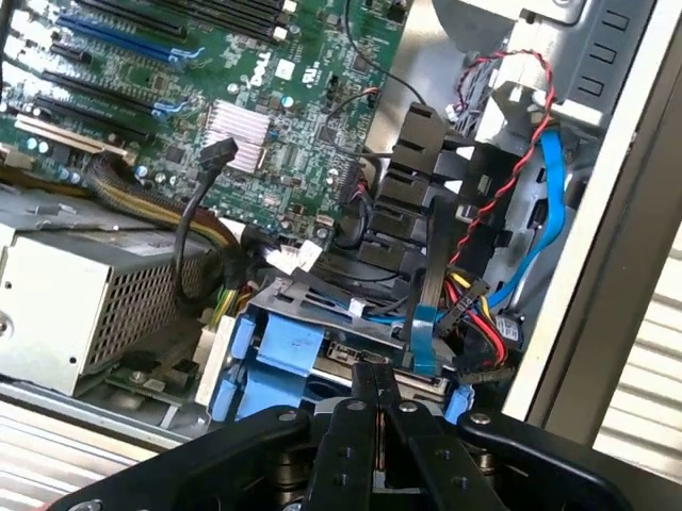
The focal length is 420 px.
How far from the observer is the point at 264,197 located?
0.33 metres

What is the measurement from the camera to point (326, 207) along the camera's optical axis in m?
0.33

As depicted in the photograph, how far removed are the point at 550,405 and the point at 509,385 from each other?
19mm

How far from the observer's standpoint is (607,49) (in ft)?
0.77

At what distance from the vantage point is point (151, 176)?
32.6 centimetres

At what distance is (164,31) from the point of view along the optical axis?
0.32 metres

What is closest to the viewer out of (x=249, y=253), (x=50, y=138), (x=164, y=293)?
(x=164, y=293)

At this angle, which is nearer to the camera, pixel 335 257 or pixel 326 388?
pixel 326 388

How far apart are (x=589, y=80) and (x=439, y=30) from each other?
137 mm

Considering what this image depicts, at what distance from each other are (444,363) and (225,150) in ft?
0.60

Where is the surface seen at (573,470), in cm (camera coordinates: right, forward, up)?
(4.7, 8.4, -4.2)

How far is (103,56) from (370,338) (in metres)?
0.30

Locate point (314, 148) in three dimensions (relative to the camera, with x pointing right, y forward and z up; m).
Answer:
(-0.020, 0.325, 0.087)

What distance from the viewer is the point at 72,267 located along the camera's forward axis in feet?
0.60

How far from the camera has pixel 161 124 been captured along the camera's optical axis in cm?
32.2

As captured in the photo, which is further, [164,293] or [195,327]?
[195,327]

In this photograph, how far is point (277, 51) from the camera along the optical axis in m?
0.32

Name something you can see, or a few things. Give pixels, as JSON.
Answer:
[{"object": "flat blue cable", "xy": [424, 334]}]
